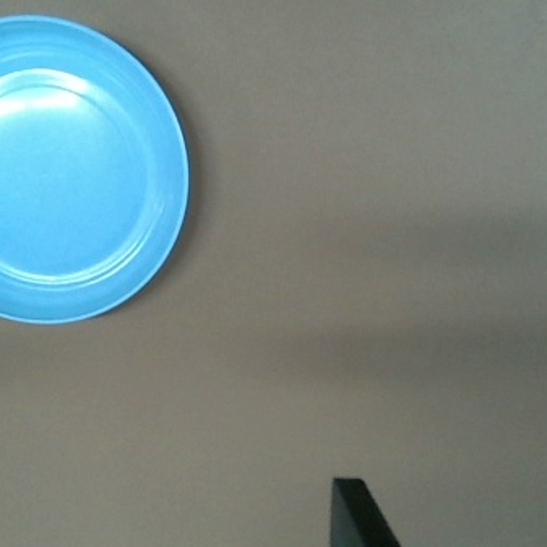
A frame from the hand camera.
**Lateral offset, tool tip to the blue plate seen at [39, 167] in centimetres? No need to be exact. Reply in plain English.**
9 centimeters left, more or less.

**depth of the blue plate
Report lengths in centimetres. No need to be exact. Reply in plain English.**
Depth: 43 centimeters.

**Report the blue plate's offset above or below the gripper's aim line in the end effector's frame. Report lengths in centimetres. No need to be exact. Reply in plain English.**
Target offset 9 centimeters up.

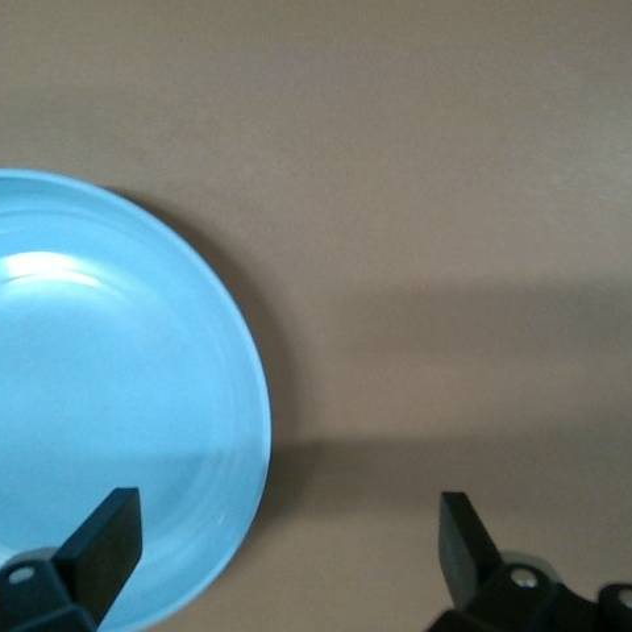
**Lateral offset, tool tip to the blue plate seen at [62, 396] in centimetres? No need to be exact. Reply in plain English.**
11 centimeters left, more or less.

**depth of the blue plate seen at [62, 396]
Report lengths in centimetres. No need to be exact. Reply in plain English.**
Depth: 22 centimeters.

**Report the blue plate seen at [62, 396]'s offset above or below the gripper's aim line in the end effector's frame. Report lengths in centimetres. No need to be exact. Reply in plain English.**
Target offset 2 centimeters up.

